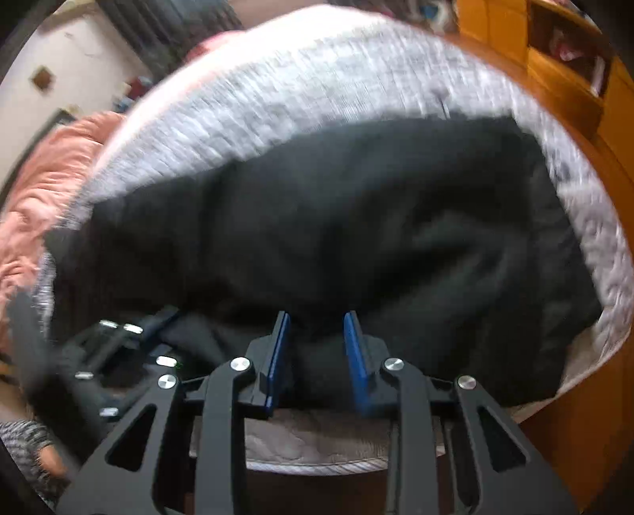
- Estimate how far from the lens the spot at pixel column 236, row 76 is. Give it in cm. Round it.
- 41 cm, roughly.
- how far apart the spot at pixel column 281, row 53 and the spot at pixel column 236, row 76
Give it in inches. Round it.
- They're about 4 in apart.
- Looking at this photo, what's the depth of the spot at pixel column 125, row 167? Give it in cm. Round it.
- 42 cm from the camera.
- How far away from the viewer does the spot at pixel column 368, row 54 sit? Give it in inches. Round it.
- About 11 in from the camera.
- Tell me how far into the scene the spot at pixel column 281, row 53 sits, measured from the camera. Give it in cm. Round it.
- It's roughly 39 cm from the lens.
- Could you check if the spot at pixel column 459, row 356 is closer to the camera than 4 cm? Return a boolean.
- False
